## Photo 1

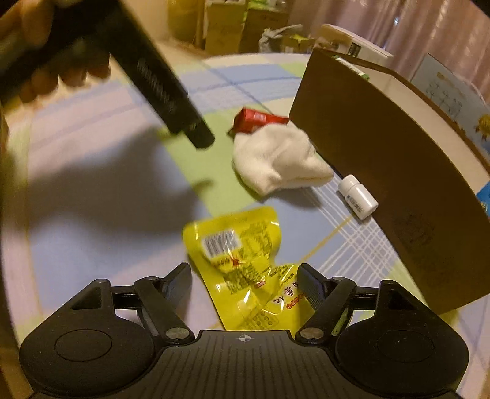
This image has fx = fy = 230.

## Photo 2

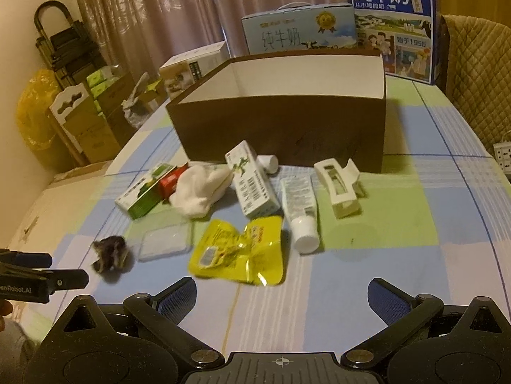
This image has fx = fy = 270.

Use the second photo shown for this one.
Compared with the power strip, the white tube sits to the left in the photo.
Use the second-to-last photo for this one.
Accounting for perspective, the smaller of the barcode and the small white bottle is the barcode.
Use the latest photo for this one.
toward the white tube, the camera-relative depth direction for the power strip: closer
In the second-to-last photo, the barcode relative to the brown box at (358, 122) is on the left.
